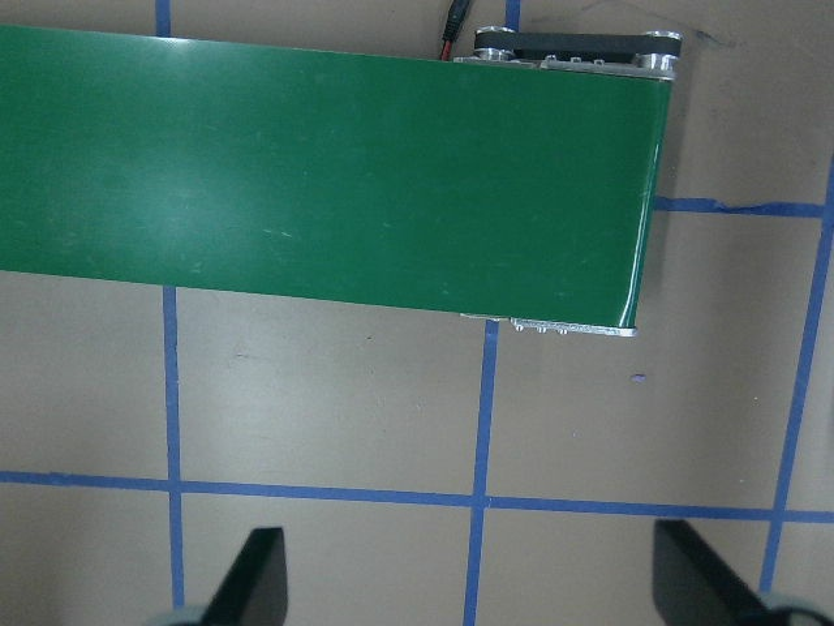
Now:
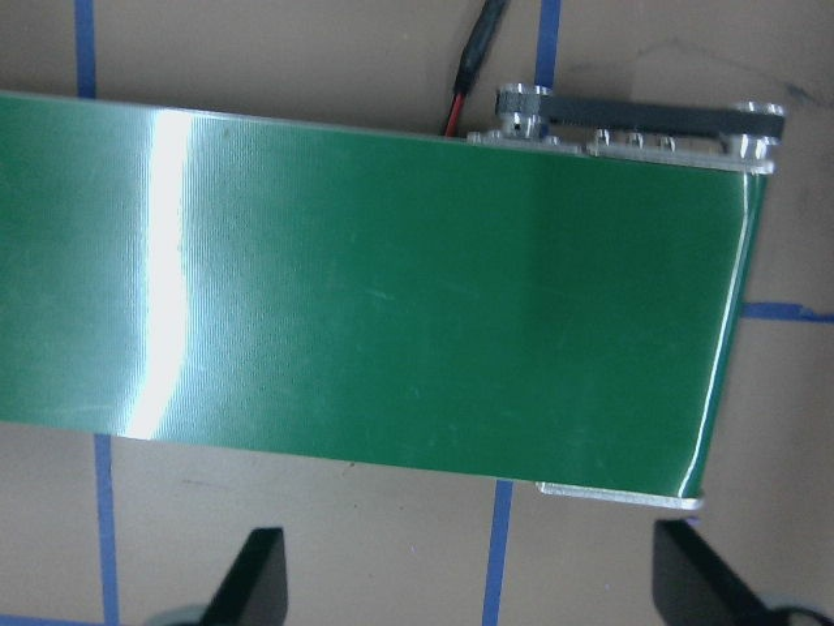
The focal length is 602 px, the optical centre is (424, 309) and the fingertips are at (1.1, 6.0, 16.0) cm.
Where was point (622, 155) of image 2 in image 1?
[563, 68]
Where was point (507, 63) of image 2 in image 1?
[484, 17]
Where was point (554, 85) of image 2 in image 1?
[519, 30]
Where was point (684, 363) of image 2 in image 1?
[615, 222]
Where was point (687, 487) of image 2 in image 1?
[625, 319]
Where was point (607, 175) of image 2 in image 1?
[550, 81]
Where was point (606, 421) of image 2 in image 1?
[558, 268]
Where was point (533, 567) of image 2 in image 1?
[515, 419]
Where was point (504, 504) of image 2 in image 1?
[490, 363]
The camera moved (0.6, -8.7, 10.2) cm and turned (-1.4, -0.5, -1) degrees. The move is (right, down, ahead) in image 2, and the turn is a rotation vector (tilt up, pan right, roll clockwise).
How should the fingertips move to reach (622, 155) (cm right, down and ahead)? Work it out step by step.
Match in image 1: (563, 68)
Lens distortion: small
Corrected for the turn = (563, 68) rotated by (1.4, 0.5, 1) degrees = (574, 53)
Shift in y = 53 - 155 = -102 px
Pixels from centre = 53 - 309 = -256 px
Depth = (focal length * move down - pixels from centre * move ahead) / shift = (602 * (-8.7) - (-256) * 10.2) / (-102) = (-5237.4 - (-2611.2)) / (-102) = -2626.2 / (-102) = 25.7 cm
Right of the camera = (x - centre x) * depth / focal length = (622 - 424) * 25.7 / 602 = 8.5 cm
Down from the camera = (y - centre y) * depth / focal length = (155 - 309) * 25.7 / 602 = -6.6 cm
From the fingertips = (right, down, depth) - fingertips = (8.5, -6.6, 25.7) - (1.1, 6.0, 16.0) = (7.4, -12.6, 9.7) cm
Between the fingers? no
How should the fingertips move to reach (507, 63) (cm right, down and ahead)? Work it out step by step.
Match in image 1: (484, 17)
Lens distortion: small
Corrected for the turn = (484, 17) rotated by (1.4, 0.5, 1) degrees = (495, -1)
Shift in y = -1 - 63 = -64 px
Pixels from centre = -1 - 309 = -310 px
Depth = (focal length * move down - pixels from centre * move ahead) / shift = (602 * (-8.7) - (-310) * 10.2) / (-64) = (-5237.4 - (-3162)) / (-64) = -2075.4 / (-64) = 32.4 cm
Right of the camera = (x - centre x) * depth / focal length = (507 - 424) * 32.4 / 602 = 4.5 cm
Down from the camera = (y - centre y) * depth / focal length = (63 - 309) * 32.4 / 602 = -13.2 cm
From the fingertips = (right, down, depth) - fingertips = (4.5, -13.2, 32.4) - (1.1, 6.0, 16.0) = (3.4, -19.2, 16.4) cm
Between the fingers? no
